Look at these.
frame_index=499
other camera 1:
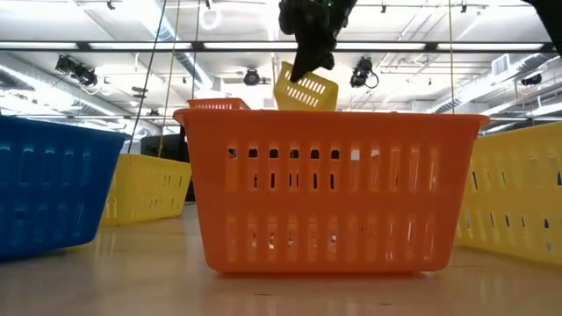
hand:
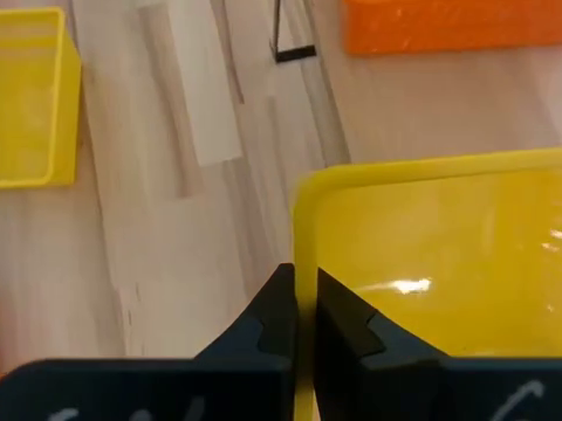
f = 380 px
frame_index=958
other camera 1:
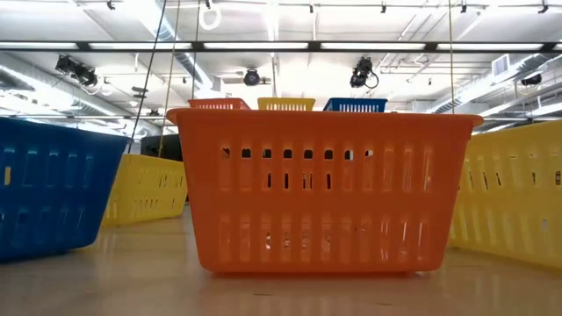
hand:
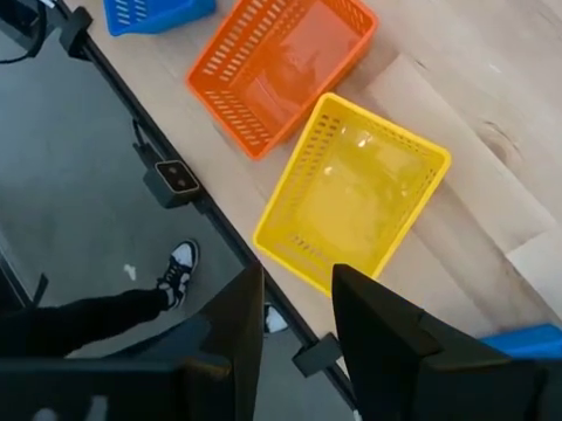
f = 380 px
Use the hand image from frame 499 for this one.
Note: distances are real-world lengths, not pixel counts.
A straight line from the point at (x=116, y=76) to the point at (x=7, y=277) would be twenty-one centimetres long.
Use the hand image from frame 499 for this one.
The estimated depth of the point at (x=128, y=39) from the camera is thirty-seven centimetres.
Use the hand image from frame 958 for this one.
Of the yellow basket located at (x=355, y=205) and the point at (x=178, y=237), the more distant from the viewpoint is the point at (x=178, y=237).
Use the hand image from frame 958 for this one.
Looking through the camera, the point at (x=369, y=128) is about thirty-five centimetres away.
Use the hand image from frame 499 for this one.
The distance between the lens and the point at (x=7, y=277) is thirty-two centimetres.
